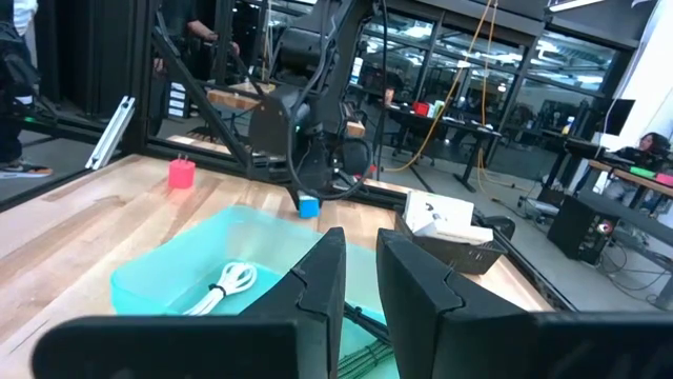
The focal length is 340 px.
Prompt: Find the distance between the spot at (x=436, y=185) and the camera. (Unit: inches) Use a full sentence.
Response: From the lens, the spot at (x=436, y=185) is about 149.7 in away.

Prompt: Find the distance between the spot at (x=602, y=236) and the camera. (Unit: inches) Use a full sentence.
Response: From the lens, the spot at (x=602, y=236) is about 113.4 in away.

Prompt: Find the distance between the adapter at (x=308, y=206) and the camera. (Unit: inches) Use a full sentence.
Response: From the lens, the adapter at (x=308, y=206) is about 22.6 in away.

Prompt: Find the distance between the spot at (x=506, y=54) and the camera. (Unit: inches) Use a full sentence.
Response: From the lens, the spot at (x=506, y=54) is about 171.4 in away.

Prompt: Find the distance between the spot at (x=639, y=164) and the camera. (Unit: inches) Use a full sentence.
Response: From the lens, the spot at (x=639, y=164) is about 124.6 in away.

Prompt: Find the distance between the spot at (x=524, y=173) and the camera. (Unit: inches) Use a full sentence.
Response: From the lens, the spot at (x=524, y=173) is about 181.4 in away.

